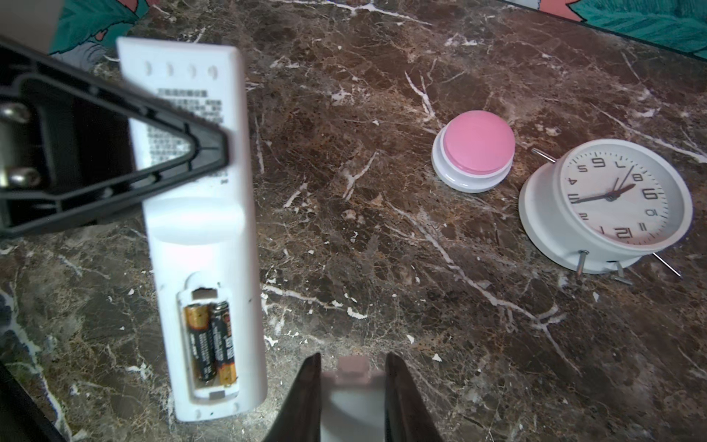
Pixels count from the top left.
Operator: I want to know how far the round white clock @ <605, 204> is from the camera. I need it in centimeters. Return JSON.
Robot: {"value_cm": 22.0}
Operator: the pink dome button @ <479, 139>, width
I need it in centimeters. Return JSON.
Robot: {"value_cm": 7.1}
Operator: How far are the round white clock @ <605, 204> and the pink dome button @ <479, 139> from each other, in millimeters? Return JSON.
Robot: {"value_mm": 120}
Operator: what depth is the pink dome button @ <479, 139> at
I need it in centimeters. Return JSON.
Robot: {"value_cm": 26.1}
